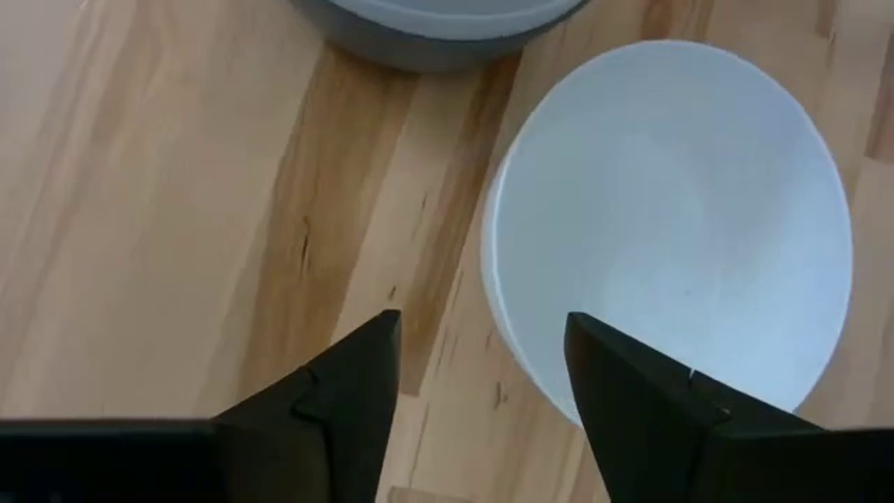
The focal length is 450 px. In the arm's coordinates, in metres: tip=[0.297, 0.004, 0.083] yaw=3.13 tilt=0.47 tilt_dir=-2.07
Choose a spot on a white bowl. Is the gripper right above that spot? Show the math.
White bowl: at (693, 260)
Spot straight below the gripper: (424, 310)
Gap right in the image ≈ 0.121 m
Gap up in the image ≈ 0.021 m
Image right, in the arm's axes = (cos(yaw), sin(yaw)) = (cos(3.13), sin(3.13)) = (-1.000, 0.012)
Image up, in the arm's axes = (-sin(yaw), cos(yaw)) = (-0.012, -1.000)
Move = gap right × image right + gap up × image up = 0.121 × (-1.000, 0.012) + 0.021 × (-0.012, -1.000) = (-0.121, -0.020) m
New position = tip + move = (0.297, 0.004) + (-0.121, -0.020) = (0.176, -0.016) m
Length of the move = √((-0.121)² + (-0.020)²) = 0.123 m
Lined up (within 0.02 m)? 0.123 ≥ 0.02, so no
